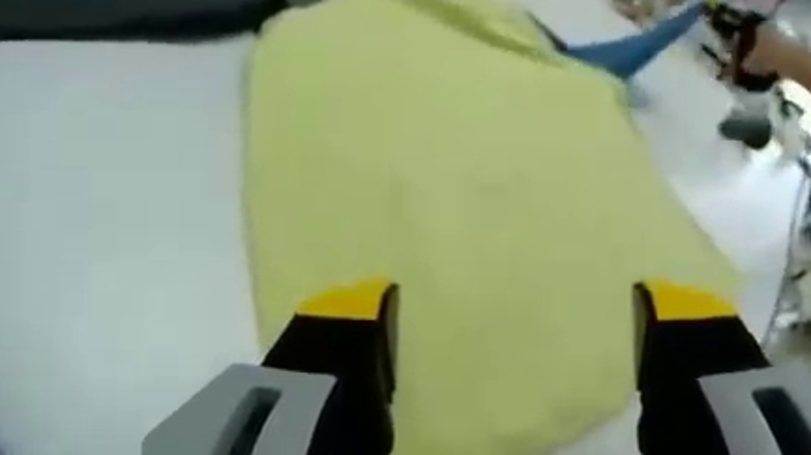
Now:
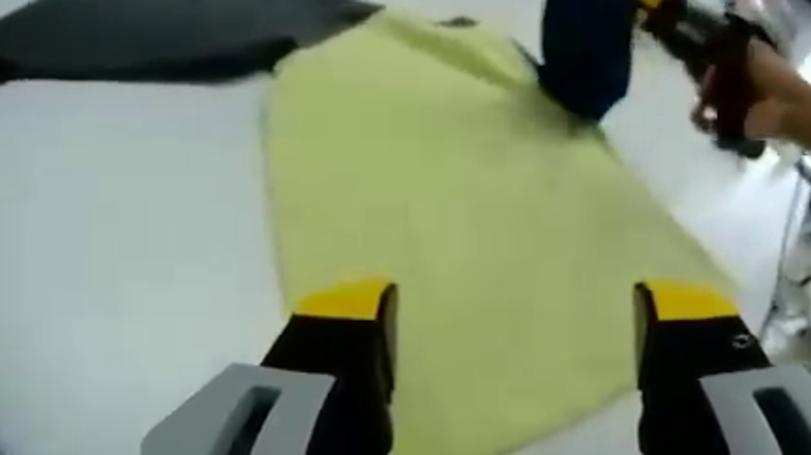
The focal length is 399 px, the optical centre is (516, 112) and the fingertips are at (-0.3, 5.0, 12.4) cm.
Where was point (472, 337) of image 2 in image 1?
[474, 339]
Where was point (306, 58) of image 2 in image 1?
[297, 18]
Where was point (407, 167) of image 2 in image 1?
[404, 139]
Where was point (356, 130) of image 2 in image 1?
[349, 96]
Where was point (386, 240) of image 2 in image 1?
[379, 223]
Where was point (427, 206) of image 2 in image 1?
[426, 185]
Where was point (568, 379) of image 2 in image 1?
[568, 382]
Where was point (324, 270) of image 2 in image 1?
[307, 255]
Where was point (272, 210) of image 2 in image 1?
[246, 179]
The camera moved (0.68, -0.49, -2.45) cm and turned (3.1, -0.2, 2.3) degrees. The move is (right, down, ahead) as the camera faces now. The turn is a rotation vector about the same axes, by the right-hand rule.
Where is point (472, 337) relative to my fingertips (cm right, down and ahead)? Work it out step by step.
Same point in image 1: (474, 339)
Lens distortion: too large to triangulate
Depth: about 16.8 cm
Right of the camera: about -2.1 cm
Down from the camera: about 10.7 cm
Offset = (right, down, depth) - fingertips = (-2.1, 10.7, 16.8) - (-0.3, 5.0, 12.4) = (-1.8, 5.7, 4.4) cm
If I closed now, would that point be between the fingertips? no
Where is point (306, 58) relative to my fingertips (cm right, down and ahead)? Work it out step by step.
Same point in image 1: (297, 18)
Lens distortion: too large to triangulate
Depth: about 26.4 cm
Right of the camera: about -15.6 cm
Down from the camera: about -4.0 cm
Offset = (right, down, depth) - fingertips = (-15.6, -4.0, 26.4) - (-0.3, 5.0, 12.4) = (-15.3, -9.0, 14.0) cm
If I closed now, would that point be between the fingertips? no
